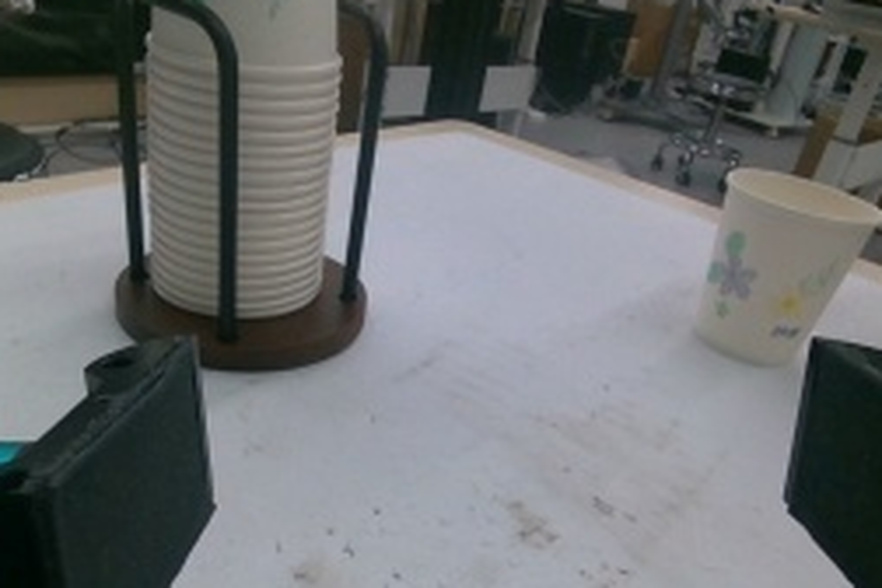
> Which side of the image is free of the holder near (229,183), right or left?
right
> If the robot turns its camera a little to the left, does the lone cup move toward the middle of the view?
no
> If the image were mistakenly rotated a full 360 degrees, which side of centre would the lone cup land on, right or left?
right
